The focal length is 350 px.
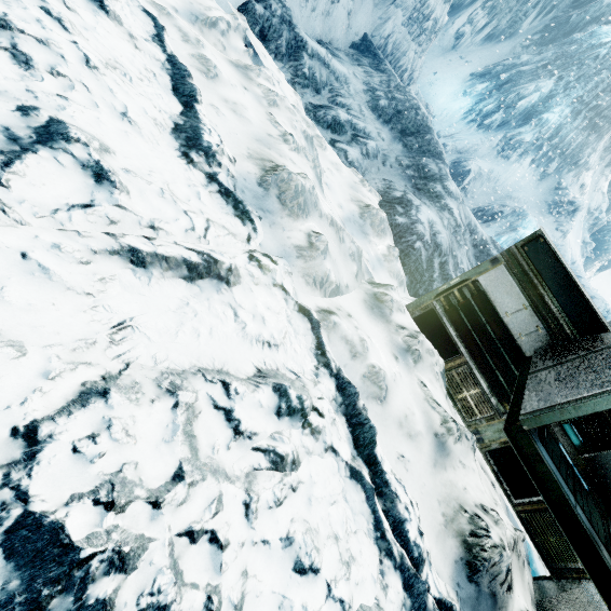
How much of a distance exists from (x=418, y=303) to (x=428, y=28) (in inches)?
790

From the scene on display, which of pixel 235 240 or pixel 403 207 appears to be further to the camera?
pixel 403 207

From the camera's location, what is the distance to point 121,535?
6.43ft

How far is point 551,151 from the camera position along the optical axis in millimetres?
27383

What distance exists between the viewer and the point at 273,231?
6.07 metres

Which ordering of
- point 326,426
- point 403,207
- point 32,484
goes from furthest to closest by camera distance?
point 403,207 > point 326,426 > point 32,484

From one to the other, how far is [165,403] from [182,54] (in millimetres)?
7211

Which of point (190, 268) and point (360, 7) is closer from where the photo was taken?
point (190, 268)

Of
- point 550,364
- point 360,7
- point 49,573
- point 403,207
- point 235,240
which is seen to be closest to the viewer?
point 49,573

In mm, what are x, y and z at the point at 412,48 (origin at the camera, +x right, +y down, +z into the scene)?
(6383, -15248, 20120)

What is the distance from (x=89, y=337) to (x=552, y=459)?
18.8 feet

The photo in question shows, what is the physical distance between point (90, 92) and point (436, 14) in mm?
23664

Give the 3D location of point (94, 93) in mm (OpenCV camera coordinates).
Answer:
(-2515, -2539, 4172)

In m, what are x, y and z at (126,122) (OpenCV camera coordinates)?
(-2.26, -2.32, 4.41)

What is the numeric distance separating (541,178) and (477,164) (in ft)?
23.9

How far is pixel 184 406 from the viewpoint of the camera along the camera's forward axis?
2.86 metres

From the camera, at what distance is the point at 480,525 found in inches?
219

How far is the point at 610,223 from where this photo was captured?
37.7m

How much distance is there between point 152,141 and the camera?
186 inches

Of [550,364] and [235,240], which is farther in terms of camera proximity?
[550,364]

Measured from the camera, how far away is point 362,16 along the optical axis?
18.4 meters

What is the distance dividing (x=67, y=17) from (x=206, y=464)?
5.56 m

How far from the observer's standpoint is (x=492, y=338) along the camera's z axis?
7934 mm
